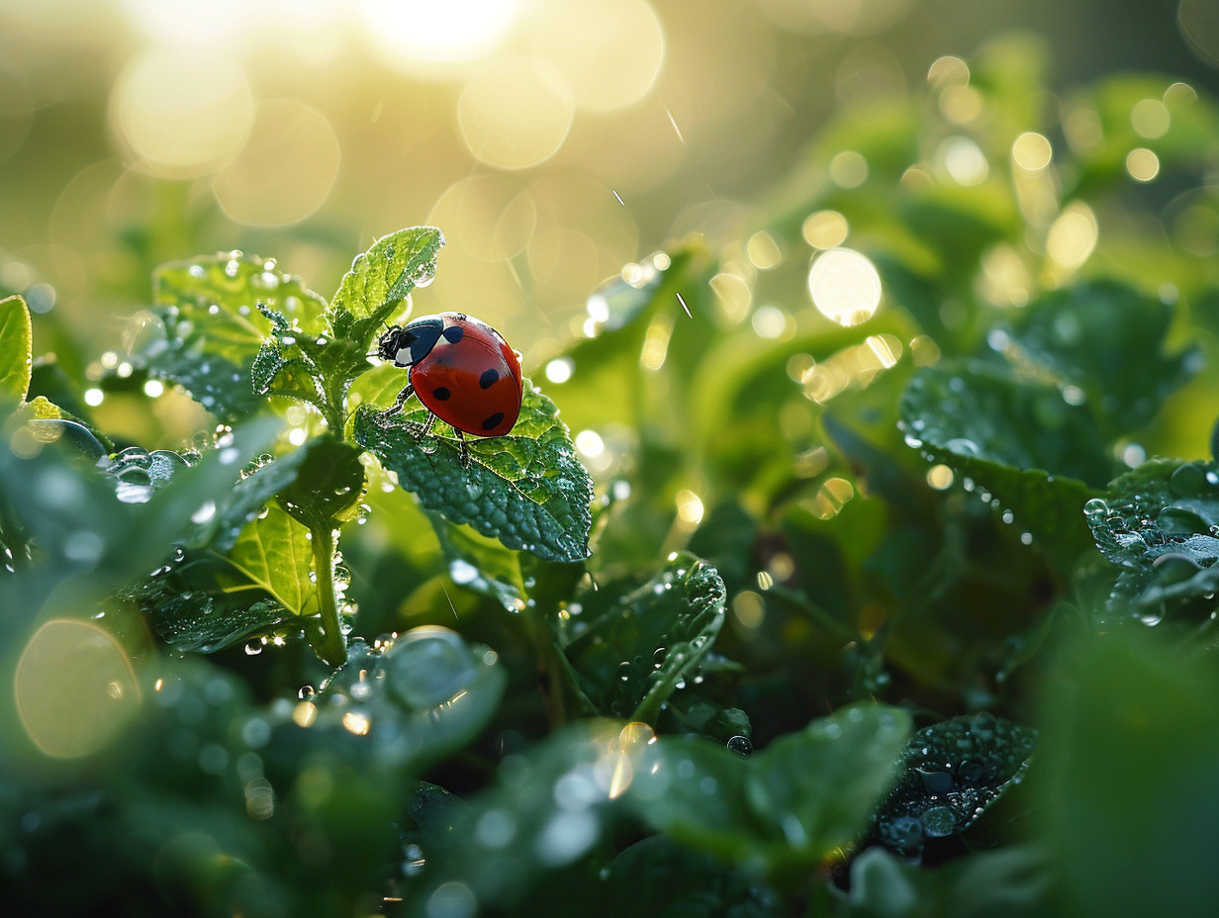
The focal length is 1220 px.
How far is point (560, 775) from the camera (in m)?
0.046
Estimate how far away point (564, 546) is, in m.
0.058
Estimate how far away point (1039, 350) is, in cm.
8.0
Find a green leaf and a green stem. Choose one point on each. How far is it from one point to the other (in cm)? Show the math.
Green leaf: at (774, 788), depth ≈ 4.9 cm
Green stem: at (326, 597), depth ≈ 5.8 cm
Difference across the image ≈ 2.1 cm
Depth difference = 5.8 - 4.9 = 0.9 cm
Straight-line distance = √(difference across the image² + depth difference²) = √(2.1² + 0.9²) = 2.3 cm
